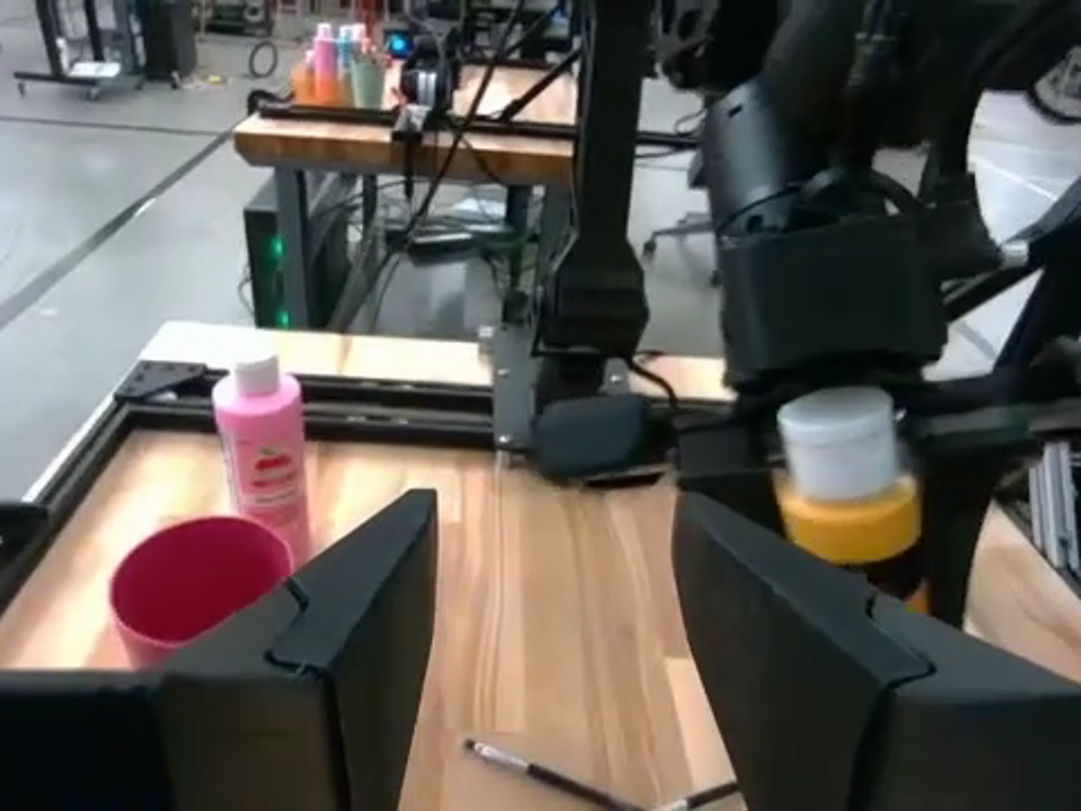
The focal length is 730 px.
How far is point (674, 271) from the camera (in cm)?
292.0
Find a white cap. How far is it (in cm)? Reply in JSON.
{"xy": [836, 424], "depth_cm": 18.7}
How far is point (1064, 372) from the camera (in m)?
0.20
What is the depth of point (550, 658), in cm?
44.8
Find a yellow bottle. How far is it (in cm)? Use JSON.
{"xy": [845, 492], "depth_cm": 19.0}
